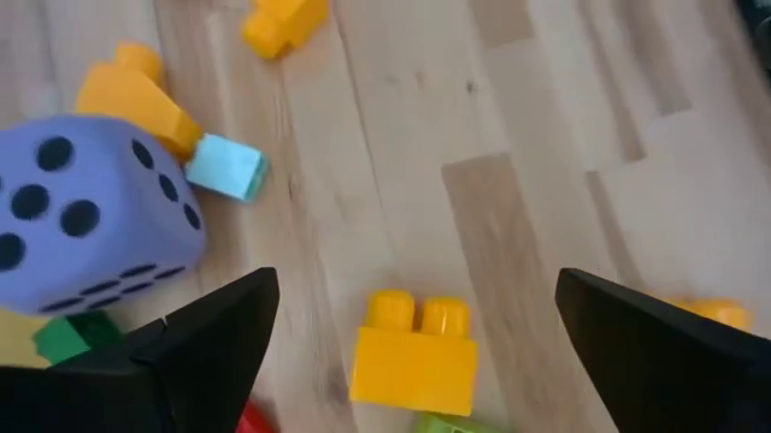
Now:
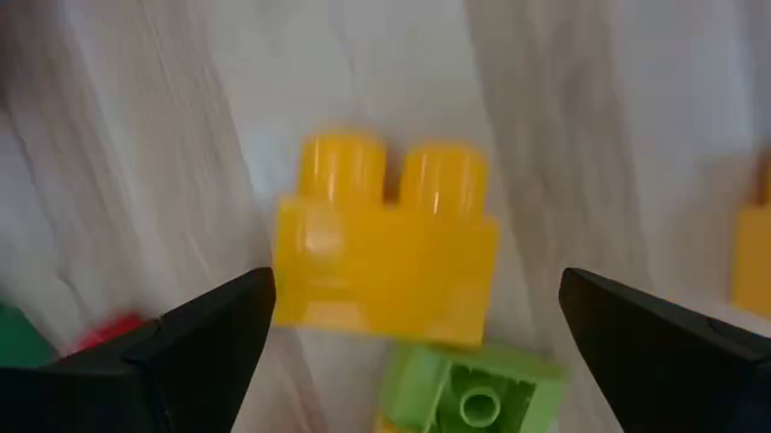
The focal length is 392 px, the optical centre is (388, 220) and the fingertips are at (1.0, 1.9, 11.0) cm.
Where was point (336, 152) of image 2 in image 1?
[388, 303]
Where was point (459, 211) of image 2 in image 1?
[455, 334]
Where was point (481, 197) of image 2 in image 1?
[467, 327]
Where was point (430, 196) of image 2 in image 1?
[439, 326]
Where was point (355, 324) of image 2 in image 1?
[398, 399]
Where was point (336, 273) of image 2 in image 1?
[388, 369]
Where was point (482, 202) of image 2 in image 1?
[468, 330]
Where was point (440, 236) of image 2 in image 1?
[445, 348]
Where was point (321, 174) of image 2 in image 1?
[380, 315]
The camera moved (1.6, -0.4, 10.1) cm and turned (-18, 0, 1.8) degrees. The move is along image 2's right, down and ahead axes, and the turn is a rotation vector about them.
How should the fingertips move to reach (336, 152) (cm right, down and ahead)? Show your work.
Match in image 1: (388, 303)
Lens distortion: small
With the camera's turn undone = (388, 303) rotated by (18, 0, -1.8) degrees = (389, 178)
Shift in x = 389 − 336 = 53 px
Pixels from centre = 389 − 388 = 1 px
Depth = (focal length × move right − pixels from centre × move ahead) ÷ shift = (392 × 1.6 − 1 × 10.1) ÷ 53 = (627.2 − 10.1) ÷ 53 = 617.1 ÷ 53 = 11.6 cm
Right of the camera = (x − centre x) × depth ÷ focal length = (336 − 388) × 11.6 ÷ 392 = -1.5 cm
Down from the camera = (y − centre y) × depth ÷ focal length = (152 − 220) × 11.6 ÷ 392 = -2.0 cm
From the fingertips = (right, down, depth) − fingertips = (-1.5, -2.0, 11.6) − (1.0, 1.9, 11.0) = (-2.5, -3.9, 0.6) cm
Between the fingers? no
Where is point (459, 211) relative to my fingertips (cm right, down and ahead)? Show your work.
Match in image 1: (455, 334)
Lens distortion: small
With the camera's turn undone = (455, 334) rotated by (18, 0, -1.8) degrees = (454, 206)
Shift in x = 454 − 459 = -5 px, too small to triangulate
Depth by eye ≈ 11.0 cm
Right of the camera = (x − centre x) × depth ÷ focal length = (459 − 388) × 11.0 ÷ 392 = 2.0 cm
Down from the camera = (y − centre y) × depth ÷ focal length = (211 − 220) × 11.0 ÷ 392 = -0.3 cm
From the fingertips = (right, down, depth) − fingertips = (2.0, -0.3, 11.0) − (1.0, 1.9, 11.0) = (1.0, -2.2, 0.0) cm
Between the fingers? no
